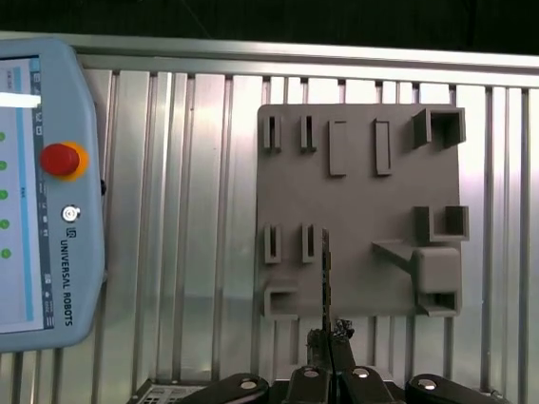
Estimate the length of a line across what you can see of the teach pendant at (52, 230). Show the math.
True size ≈ 29.1 cm
Edge pixels: (52, 38), (52, 348)
Apparent size = 348 − 38 = 310 px
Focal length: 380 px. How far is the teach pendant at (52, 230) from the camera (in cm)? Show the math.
Depth = focal length × true size ÷ apparent size = 380 × 29.1 ÷ 310 = 35.7 cm
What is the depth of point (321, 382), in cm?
10.4
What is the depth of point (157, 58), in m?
0.392
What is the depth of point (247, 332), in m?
0.381
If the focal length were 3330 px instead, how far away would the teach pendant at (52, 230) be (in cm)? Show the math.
Depth = focal length × true size ÷ apparent size = 3330 × 29.1 ÷ 310 = 312.6 cm
